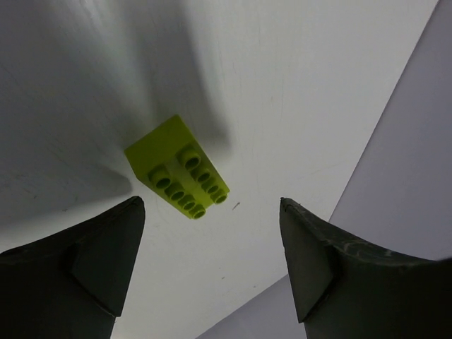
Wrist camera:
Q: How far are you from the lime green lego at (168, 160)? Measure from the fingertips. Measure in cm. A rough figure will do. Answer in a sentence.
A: Distance from the claw tips to the lime green lego at (168, 160) is estimated at 4 cm.
